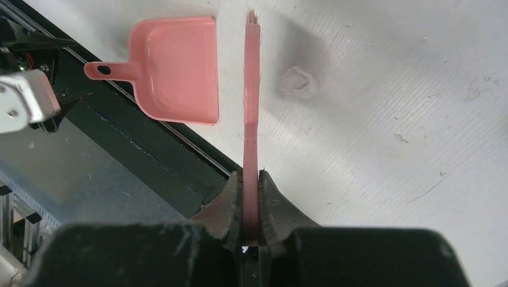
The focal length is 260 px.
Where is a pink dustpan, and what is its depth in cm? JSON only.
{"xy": [170, 68], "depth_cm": 38.5}
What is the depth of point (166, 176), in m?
0.465
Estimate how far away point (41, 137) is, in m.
0.581
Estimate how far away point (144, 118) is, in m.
0.443
